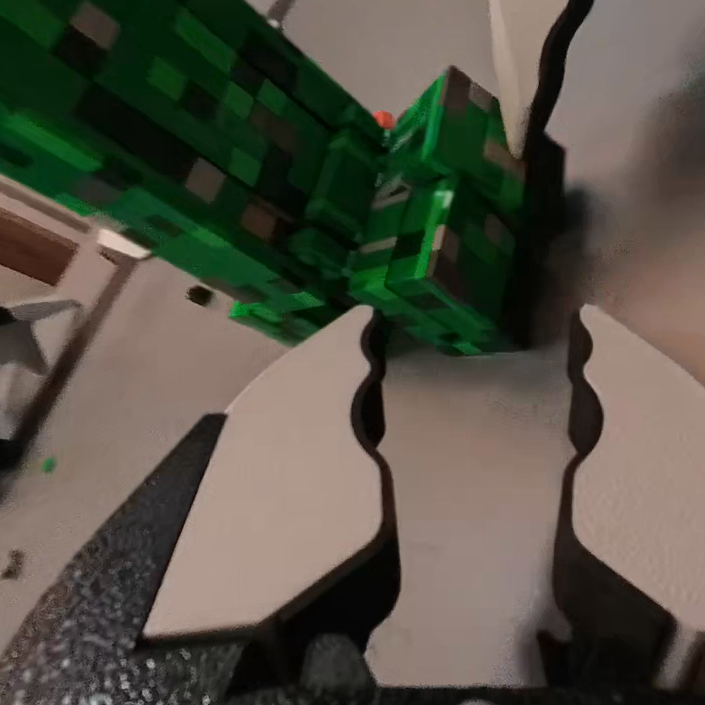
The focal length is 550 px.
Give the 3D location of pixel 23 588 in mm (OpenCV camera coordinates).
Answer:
(-186, 141, 379)

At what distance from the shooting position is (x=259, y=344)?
0.963ft

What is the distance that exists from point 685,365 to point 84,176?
5.85 inches

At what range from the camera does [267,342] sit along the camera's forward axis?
28.9cm

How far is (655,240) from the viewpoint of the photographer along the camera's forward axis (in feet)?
0.483

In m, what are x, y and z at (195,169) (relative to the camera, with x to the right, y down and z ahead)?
(-0.035, -0.044, 0.144)

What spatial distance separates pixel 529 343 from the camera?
0.168 metres

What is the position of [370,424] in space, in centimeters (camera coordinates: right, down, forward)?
(0.4, 1.3, 10.3)

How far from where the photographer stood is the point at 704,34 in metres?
0.161

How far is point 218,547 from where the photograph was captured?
0.249 feet

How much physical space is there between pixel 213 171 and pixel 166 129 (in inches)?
0.51

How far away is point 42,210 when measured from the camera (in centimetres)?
361.1

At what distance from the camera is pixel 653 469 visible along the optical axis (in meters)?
0.074

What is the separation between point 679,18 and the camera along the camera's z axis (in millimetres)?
171
